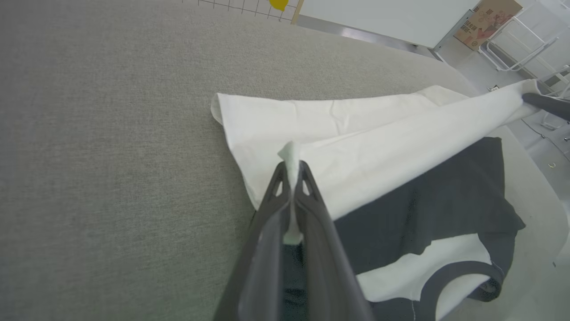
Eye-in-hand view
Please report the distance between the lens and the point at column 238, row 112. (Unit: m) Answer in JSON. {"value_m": 0.196}
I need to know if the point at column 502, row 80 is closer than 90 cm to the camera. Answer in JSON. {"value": false}
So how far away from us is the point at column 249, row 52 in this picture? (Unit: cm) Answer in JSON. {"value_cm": 26.3}
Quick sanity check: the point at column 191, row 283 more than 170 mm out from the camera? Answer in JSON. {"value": false}
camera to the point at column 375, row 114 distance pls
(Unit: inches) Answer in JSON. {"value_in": 10.4}
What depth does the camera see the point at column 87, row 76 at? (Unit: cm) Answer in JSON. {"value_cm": 17.7}
